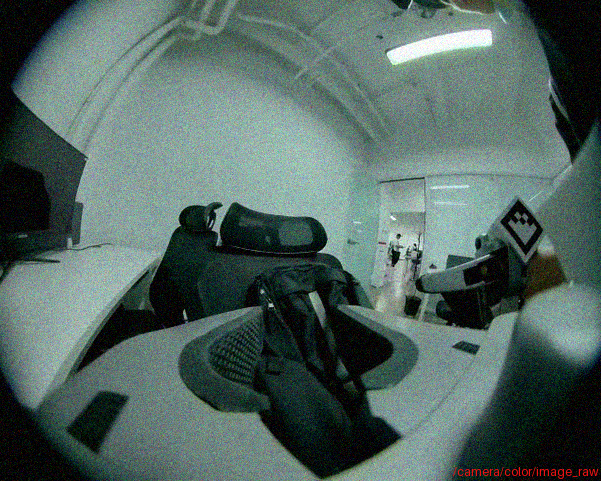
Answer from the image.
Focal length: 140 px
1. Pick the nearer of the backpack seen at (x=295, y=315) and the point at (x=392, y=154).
the backpack seen at (x=295, y=315)
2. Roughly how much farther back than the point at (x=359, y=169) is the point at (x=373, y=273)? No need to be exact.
60 cm
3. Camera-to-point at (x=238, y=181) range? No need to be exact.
123 cm
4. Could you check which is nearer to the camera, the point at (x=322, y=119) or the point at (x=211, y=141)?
the point at (x=211, y=141)
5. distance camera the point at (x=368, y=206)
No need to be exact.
265 cm
